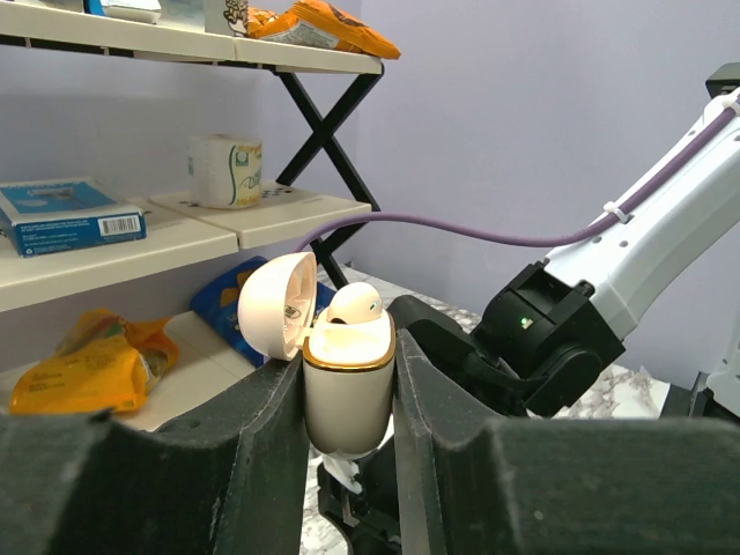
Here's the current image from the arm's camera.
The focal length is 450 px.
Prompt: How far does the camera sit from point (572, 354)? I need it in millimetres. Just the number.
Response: 274

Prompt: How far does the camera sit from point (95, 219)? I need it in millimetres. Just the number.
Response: 450

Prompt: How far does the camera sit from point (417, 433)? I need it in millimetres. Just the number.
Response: 68

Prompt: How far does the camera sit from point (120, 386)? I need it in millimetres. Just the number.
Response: 492

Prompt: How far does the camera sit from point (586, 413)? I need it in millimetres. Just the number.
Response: 623

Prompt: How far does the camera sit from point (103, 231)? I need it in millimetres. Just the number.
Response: 457

